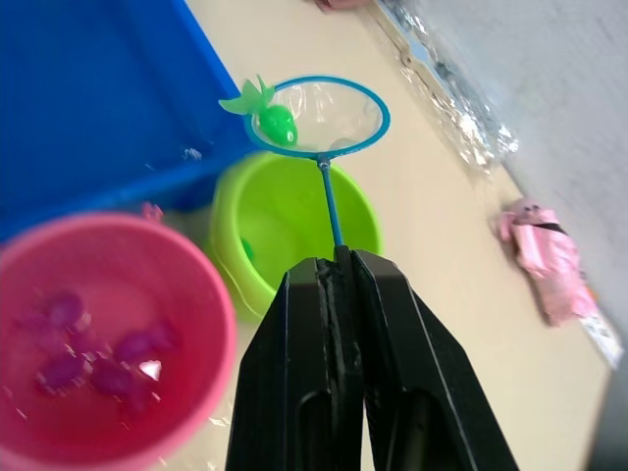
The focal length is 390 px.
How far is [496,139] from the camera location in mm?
588

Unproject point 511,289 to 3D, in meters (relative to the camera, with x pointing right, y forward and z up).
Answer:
(0.252, 0.488, -0.073)

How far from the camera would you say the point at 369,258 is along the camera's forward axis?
8.5cm

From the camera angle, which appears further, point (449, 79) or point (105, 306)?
point (449, 79)

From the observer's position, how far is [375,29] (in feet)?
1.797

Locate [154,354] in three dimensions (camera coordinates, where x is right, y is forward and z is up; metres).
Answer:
(-0.088, 0.212, -0.068)

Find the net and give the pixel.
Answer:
[316, 117]

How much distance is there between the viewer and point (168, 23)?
0.279 m

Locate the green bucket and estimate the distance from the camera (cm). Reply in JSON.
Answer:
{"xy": [294, 221], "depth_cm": 28.7}

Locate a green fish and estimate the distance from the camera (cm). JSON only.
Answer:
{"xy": [276, 121], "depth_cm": 19.5}

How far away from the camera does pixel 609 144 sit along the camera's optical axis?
1.664ft

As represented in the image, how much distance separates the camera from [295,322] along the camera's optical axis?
0.065m

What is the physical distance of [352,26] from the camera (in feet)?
1.708

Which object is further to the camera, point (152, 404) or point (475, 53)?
point (475, 53)

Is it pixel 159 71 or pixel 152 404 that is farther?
pixel 159 71

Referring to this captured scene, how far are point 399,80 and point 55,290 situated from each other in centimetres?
48.2

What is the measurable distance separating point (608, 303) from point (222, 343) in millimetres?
632

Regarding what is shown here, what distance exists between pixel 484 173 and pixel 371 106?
0.407 metres

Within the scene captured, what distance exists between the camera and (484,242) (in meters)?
0.494

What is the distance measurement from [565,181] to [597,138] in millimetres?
69
